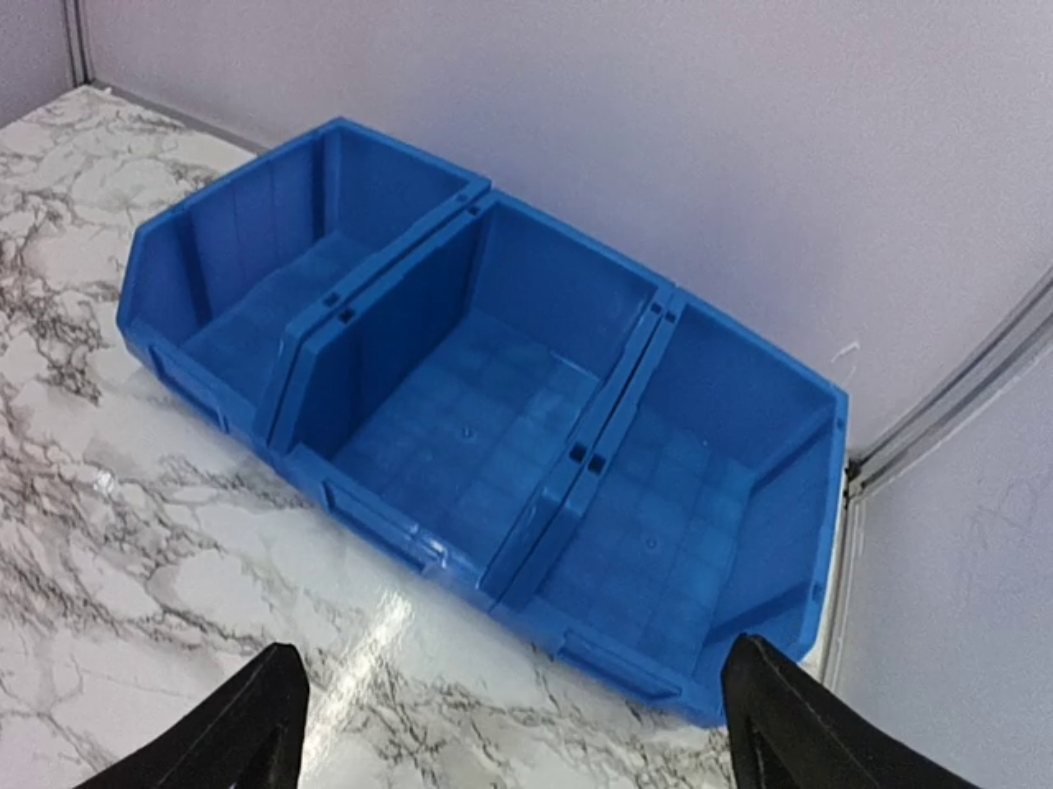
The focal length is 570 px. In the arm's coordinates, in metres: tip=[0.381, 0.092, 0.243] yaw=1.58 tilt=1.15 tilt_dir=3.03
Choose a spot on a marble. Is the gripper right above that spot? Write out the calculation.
Marble: at (162, 558)
Going straight down, the gripper lands at: (411, 741)
Error right in the picture ~ -0.162 m
Error up in the picture ~ 0.086 m
Picture right, in the arm's axes = (cos(yaw), sin(yaw)) = (cos(1.58), sin(1.58)) = (-0.009, 1.000)
Picture up, in the arm's axes = (-sin(yaw), cos(yaw)) = (-1.000, -0.009)
Move = error right * picture right + error up * picture up = -0.162 * (-0.009, 1.000) + 0.086 * (-1.000, -0.009) = (-0.085, -0.163) m
New position = tip + move = (0.381, 0.092) + (-0.085, -0.163) = (0.296, -0.071) m
Distance to move = sqrt((-0.085)**2 + (-0.163)**2) = 0.184 m
Lined up (within 0.02 m)? 0.184 >= 0.02, so no
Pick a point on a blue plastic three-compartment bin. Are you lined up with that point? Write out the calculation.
Blue plastic three-compartment bin: at (696, 500)
Going straight down, the gripper lands at: (411, 741)
Error right in the picture ~ 0.201 m
Error up in the picture ~ 0.171 m
Picture right, in the arm's axes = (cos(yaw), sin(yaw)) = (cos(1.58), sin(1.58)) = (-0.009, 1.000)
Picture up, in the arm's axes = (-sin(yaw), cos(yaw)) = (-1.000, -0.009)
Move = error right * picture right + error up * picture up = 0.201 * (-0.009, 1.000) + 0.171 * (-1.000, -0.009) = (-0.173, 0.199) m
New position = tip + move = (0.381, 0.092) + (-0.173, 0.199) = (0.208, 0.291) m
Distance to move = sqrt((-0.173)**2 + 0.199**2) = 0.264 m
Lined up (within 0.02 m)? 0.264 >= 0.02, so no
